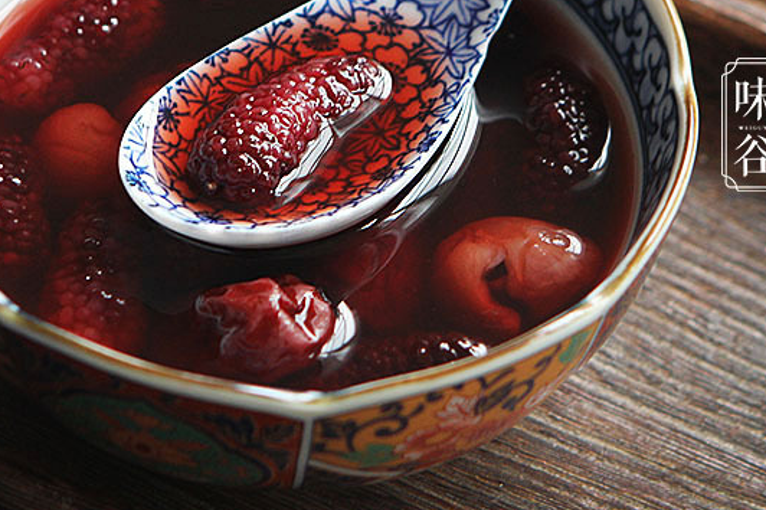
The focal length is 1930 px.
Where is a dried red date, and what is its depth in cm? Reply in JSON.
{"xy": [511, 274], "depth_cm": 30.5}
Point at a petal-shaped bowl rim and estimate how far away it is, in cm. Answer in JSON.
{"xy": [255, 392], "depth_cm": 26.1}
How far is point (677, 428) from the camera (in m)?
0.316
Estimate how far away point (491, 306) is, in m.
0.303
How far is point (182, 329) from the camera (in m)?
0.302
